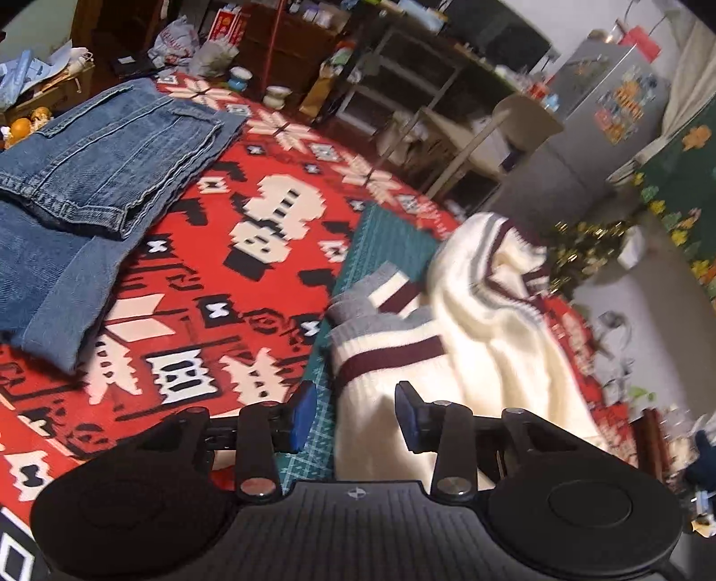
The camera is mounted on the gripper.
1. How much deeper does the point at (360, 82) sit in the image than the green mat at (381, 236)? [centimetres] Tell me briefly.
The point at (360, 82) sits 120.5 centimeters further back.
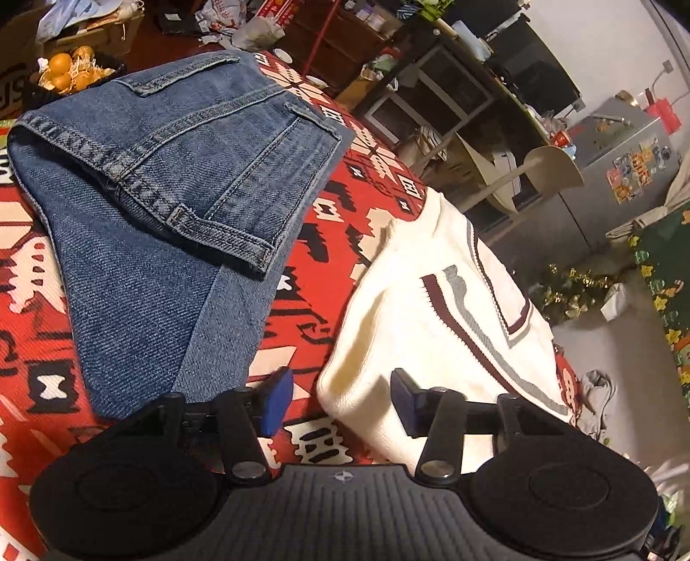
2. How much deeper does the point at (526, 127) sit in the image than the point at (443, 281)? [centimetres] Tell me briefly.
The point at (526, 127) sits 99.0 centimeters further back.
